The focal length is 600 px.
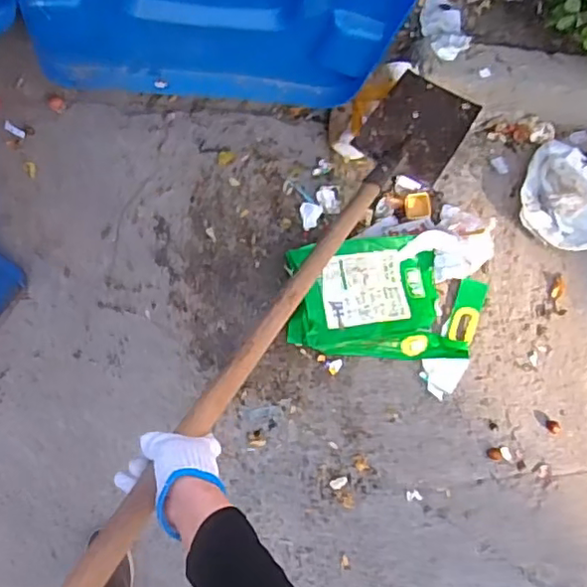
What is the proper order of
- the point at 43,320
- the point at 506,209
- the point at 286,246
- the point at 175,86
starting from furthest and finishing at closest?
the point at 506,209, the point at 286,246, the point at 43,320, the point at 175,86

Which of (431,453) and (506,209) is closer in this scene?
(431,453)

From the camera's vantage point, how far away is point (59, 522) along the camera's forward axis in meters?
1.235

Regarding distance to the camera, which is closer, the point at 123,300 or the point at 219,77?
the point at 219,77

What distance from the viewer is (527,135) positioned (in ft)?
5.603

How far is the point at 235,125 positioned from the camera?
59.04 inches

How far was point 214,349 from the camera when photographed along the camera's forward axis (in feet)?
4.590

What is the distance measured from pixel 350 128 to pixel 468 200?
373 millimetres

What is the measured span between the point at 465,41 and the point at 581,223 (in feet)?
1.805

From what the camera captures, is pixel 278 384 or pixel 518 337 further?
pixel 518 337

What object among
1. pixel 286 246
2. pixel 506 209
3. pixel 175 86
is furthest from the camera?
pixel 506 209

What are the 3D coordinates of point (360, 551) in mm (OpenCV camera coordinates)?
(148, 600, 1391)

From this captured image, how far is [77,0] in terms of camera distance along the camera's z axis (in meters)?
0.907

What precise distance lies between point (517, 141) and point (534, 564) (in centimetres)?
107.6

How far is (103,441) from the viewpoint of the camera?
4.220 ft

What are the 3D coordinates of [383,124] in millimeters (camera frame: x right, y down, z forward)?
(180, -351, 1320)

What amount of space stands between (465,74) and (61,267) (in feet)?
3.449

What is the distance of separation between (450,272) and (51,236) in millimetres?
946

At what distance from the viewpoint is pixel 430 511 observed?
1456 millimetres

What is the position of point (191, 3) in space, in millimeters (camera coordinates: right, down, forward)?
(-169, -463, 978)

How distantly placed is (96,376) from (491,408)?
0.967 meters

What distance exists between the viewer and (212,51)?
1090 millimetres

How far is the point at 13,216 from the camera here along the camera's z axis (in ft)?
4.366
